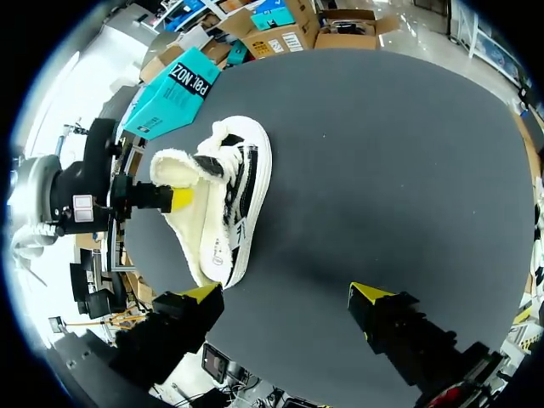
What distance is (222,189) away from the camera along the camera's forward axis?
0.641 feet

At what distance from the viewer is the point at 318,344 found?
0.650ft

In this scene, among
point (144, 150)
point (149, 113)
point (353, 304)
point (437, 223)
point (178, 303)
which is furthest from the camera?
point (144, 150)

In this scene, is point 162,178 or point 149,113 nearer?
point 162,178

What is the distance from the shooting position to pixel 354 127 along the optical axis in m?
0.223

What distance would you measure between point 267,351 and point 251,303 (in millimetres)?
89

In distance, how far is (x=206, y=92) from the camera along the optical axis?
1.300 ft

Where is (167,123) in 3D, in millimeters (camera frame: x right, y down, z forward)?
(-347, -277, 396)

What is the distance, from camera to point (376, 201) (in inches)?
7.87

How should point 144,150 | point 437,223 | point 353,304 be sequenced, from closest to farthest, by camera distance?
point 353,304
point 437,223
point 144,150

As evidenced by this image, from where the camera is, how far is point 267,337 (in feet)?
0.750

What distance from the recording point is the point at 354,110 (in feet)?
0.742

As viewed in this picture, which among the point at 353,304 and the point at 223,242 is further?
the point at 223,242

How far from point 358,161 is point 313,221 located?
0.102m

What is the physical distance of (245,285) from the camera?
0.256 m

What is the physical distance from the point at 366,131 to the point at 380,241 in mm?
154

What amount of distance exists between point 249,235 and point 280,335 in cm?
15.5

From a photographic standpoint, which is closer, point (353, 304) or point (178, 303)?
point (178, 303)

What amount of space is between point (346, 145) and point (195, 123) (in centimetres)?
39.5

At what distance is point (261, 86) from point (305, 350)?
1.640ft

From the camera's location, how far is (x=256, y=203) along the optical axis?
239 mm

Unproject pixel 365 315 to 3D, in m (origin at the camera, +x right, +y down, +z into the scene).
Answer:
(0.046, 0.055, 0.081)

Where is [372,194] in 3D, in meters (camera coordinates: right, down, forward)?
(0.112, -0.028, 0.203)
